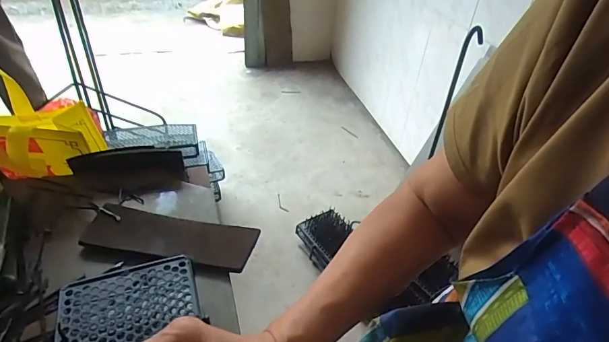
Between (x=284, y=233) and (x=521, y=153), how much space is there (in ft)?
3.73

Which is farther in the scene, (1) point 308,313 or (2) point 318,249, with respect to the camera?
(2) point 318,249

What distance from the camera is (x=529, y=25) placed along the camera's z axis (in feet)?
0.85

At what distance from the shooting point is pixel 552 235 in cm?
21.7

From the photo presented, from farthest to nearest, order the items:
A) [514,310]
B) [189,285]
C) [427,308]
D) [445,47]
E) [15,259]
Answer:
1. [445,47]
2. [15,259]
3. [189,285]
4. [427,308]
5. [514,310]

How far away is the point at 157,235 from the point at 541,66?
0.55 m

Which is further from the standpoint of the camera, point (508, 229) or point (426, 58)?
point (426, 58)

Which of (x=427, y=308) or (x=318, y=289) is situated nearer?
(x=318, y=289)

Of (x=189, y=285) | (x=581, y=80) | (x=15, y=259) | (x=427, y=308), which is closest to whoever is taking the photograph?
(x=581, y=80)

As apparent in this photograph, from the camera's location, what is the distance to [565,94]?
221 millimetres

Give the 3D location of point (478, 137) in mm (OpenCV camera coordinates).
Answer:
(133, -25, 303)

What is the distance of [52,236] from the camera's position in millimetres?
606

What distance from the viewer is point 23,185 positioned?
68.6cm

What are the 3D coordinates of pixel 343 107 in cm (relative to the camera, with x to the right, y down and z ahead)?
(19.6, -32.2, 200.9)

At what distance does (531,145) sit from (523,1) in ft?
3.31

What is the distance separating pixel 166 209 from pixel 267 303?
1.888 ft

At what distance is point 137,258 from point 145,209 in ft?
0.35

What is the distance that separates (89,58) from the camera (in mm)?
1053

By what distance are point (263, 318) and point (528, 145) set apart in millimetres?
980

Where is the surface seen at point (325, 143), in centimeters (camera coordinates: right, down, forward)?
(9.1, -11.7, 169.7)

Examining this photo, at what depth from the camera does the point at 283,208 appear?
143.1cm

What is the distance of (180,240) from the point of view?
1.991 feet

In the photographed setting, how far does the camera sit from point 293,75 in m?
2.16
